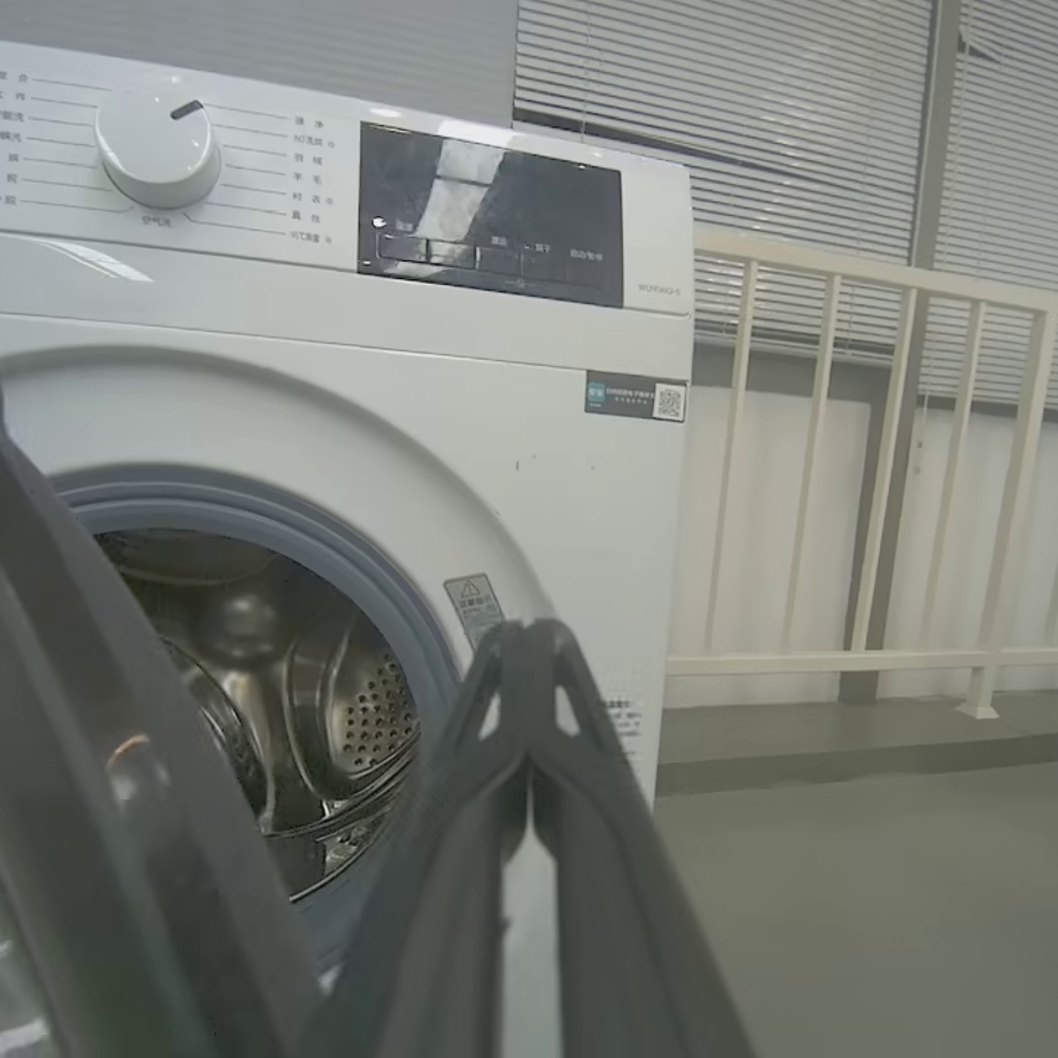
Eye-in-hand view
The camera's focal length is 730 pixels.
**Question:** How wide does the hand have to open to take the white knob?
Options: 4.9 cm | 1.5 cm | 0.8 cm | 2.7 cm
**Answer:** 4.9 cm

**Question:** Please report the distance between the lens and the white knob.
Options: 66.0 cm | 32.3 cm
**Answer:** 32.3 cm

